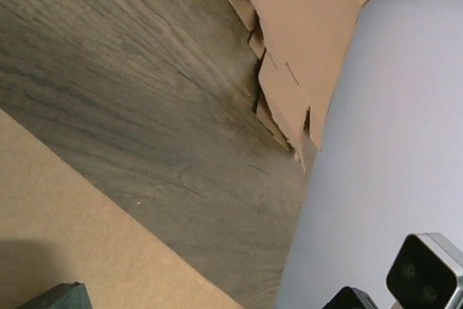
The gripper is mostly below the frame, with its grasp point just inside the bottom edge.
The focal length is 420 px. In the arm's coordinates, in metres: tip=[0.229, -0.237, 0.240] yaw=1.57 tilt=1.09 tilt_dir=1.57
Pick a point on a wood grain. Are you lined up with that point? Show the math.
Wood grain: pixel (92, 23)
Spot straight below the gripper: (125, 246)
Gap right in the picture ≈ 0.153 m (measured parallel to the ground, though from here the point appears left of the landing spot)
Gap up in the picture ≈ 0.033 m
Picture right, in the arm's axes = (cos(yaw), sin(yaw)) = (cos(1.57), sin(1.57)) = (0.001, 1.000)
Picture up, in the arm's axes = (-sin(yaw), cos(yaw)) = (-1.000, 0.001)
Move = gap right × picture right + gap up × picture up = 0.153 × (0.001, 1.000) + 0.033 × (-1.000, 0.001) = (-0.033, 0.153) m
Goal = tip + move = (0.229, -0.237) + (-0.033, 0.153) = (0.196, -0.084) m
Distance to move = √((-0.033)² + 0.153²) = 0.157 m
Lined up (within 0.02 m)? 0.157 ≥ 0.02, so no
